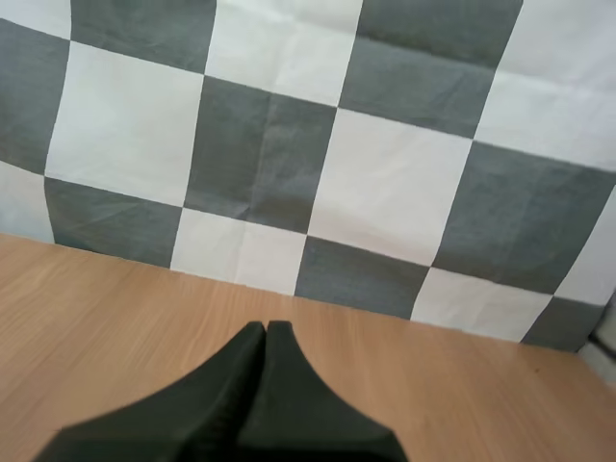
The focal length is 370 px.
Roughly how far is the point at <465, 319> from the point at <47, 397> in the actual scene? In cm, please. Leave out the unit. 45.0
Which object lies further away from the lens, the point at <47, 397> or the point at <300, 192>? point at <300, 192>
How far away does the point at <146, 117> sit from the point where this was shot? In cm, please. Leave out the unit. 43.2
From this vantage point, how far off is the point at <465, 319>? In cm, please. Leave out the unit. 48.6
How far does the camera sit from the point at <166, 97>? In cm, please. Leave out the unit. 42.7
